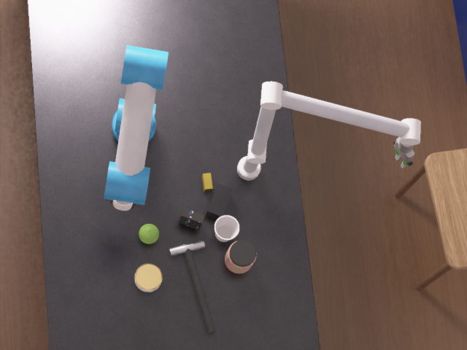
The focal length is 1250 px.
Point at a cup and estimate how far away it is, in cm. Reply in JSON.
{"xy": [226, 228], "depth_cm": 394.6}
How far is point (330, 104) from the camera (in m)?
3.429
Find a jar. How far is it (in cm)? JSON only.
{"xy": [240, 257], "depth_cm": 382.5}
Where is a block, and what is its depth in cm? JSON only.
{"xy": [207, 182], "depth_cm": 395.2}
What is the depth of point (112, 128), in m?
3.965
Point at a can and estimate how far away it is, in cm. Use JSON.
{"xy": [148, 278], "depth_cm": 383.5}
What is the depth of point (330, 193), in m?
4.953
